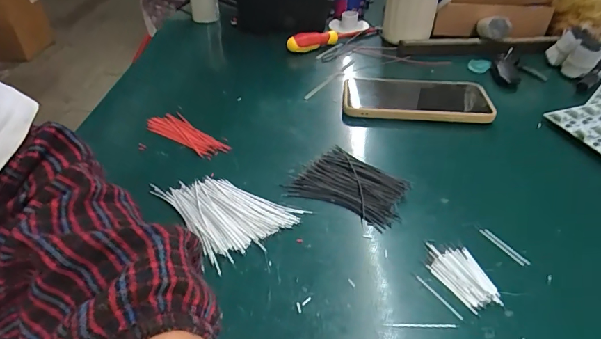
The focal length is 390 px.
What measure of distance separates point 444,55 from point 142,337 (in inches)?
21.42

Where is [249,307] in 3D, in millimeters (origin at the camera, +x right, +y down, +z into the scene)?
(-34, 91, 261)

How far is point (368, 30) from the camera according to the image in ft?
2.069

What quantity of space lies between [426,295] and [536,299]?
77 mm

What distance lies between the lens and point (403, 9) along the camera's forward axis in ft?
1.930

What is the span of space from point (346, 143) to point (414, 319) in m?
0.219

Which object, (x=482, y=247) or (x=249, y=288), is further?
(x=482, y=247)

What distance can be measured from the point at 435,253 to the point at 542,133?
0.773 ft

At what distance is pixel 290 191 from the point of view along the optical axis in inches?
13.75

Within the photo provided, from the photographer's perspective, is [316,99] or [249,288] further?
[316,99]

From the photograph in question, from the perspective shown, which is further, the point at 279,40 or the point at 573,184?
the point at 279,40

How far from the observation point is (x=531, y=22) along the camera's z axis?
758 mm

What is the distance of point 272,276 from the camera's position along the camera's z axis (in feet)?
0.922

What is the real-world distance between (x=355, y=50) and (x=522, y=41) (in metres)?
0.245

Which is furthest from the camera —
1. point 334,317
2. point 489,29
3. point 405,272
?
point 489,29

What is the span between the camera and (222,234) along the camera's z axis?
30.4 cm

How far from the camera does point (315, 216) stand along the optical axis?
32.8 cm

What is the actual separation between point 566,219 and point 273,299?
26.5 centimetres

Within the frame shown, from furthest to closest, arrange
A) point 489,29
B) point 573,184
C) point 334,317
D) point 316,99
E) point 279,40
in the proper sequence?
point 279,40 → point 489,29 → point 316,99 → point 573,184 → point 334,317

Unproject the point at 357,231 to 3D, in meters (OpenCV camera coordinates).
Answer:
(0.045, 0.049, 0.313)

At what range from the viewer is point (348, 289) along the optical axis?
27.1 centimetres

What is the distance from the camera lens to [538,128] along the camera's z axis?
0.433 m

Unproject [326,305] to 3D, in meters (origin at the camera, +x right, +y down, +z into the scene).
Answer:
(0.017, 0.091, 0.262)
